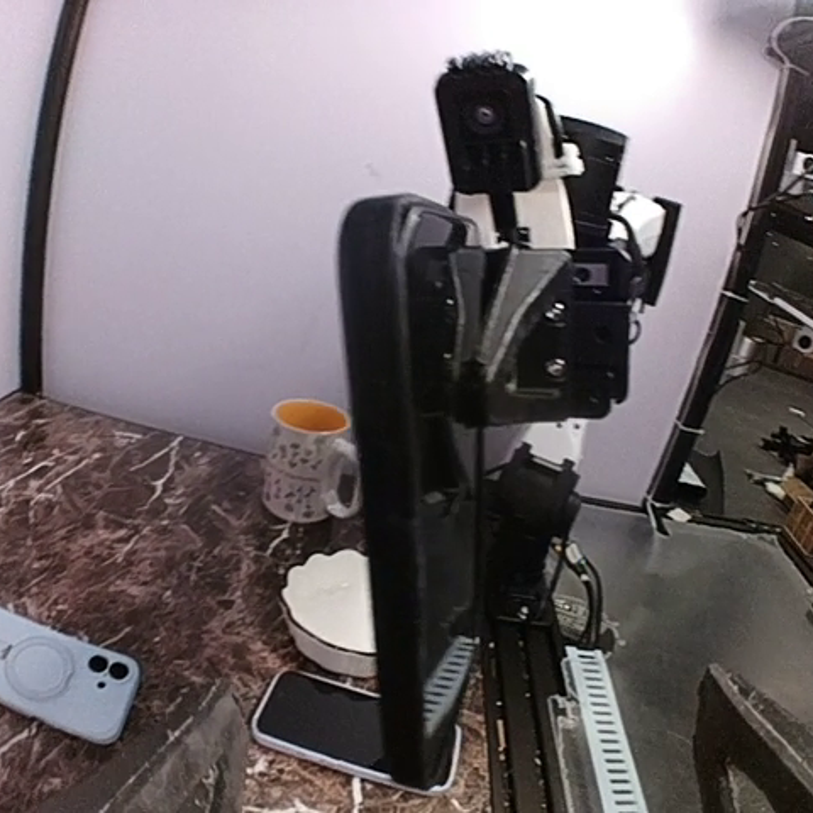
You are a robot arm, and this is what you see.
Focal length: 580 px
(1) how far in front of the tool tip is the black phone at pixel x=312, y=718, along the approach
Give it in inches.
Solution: About 7.6 in
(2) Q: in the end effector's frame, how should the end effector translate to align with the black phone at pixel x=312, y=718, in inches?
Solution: Left 4.5 in / down 11.1 in
